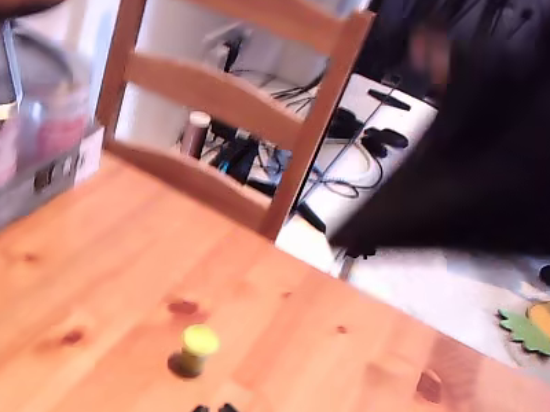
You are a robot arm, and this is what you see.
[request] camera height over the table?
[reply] It's 390 millimeters up.
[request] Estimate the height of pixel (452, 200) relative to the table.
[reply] It's 291 millimeters up.
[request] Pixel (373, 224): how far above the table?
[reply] Its height is 277 millimeters.
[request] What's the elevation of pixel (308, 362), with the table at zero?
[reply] It's 0 millimeters up.
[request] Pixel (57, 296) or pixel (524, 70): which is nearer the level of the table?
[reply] Pixel (57, 296) is lower.
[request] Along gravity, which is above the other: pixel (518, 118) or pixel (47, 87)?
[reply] It's pixel (518, 118).
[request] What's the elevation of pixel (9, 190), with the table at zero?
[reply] Its height is 44 millimeters.
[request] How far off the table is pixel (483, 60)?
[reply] Its height is 330 millimeters.
